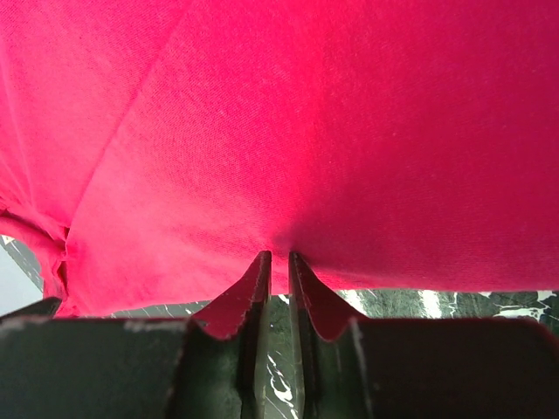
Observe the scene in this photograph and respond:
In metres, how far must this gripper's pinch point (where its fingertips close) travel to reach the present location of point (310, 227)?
0.024

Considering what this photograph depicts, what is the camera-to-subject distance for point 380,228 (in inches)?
4.54

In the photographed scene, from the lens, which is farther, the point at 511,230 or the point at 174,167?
the point at 174,167

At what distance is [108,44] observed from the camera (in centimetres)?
14.6

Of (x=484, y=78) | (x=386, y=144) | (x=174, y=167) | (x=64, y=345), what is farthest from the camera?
(x=174, y=167)

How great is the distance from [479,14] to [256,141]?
7.7 cm

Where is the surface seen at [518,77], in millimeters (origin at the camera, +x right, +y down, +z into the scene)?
(52, -30, 75)

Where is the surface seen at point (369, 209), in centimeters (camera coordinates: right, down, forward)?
(2.9, -0.1, 11.5)

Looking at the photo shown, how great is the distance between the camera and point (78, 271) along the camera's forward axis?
0.348 m

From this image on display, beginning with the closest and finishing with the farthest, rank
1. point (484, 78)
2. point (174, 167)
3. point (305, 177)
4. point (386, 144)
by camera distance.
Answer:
1. point (484, 78)
2. point (386, 144)
3. point (305, 177)
4. point (174, 167)

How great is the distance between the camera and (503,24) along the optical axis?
7.1 centimetres

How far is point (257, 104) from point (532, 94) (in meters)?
0.078

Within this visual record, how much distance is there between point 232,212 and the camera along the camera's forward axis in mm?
154

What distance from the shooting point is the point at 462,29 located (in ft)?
0.249

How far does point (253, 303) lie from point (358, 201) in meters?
0.051

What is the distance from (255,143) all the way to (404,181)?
55 millimetres

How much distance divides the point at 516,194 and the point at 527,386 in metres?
0.073

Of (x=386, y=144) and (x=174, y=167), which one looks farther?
(x=174, y=167)

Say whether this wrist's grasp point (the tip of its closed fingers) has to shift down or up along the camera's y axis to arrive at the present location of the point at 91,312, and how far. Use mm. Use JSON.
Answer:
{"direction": "down", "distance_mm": 97}

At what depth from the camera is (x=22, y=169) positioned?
0.983ft

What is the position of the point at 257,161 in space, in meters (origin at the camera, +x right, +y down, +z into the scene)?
(-0.010, -0.020, 0.132)

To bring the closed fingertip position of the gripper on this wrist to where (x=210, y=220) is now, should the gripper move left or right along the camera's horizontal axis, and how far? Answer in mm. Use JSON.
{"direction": "left", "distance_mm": 34}

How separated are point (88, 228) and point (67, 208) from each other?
0.100ft

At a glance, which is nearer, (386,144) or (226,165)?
(386,144)

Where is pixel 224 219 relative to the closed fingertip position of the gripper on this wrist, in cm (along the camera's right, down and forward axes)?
(-2.6, -1.6, 1.0)

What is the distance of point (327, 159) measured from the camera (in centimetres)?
11.4

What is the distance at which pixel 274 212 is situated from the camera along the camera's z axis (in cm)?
14.0
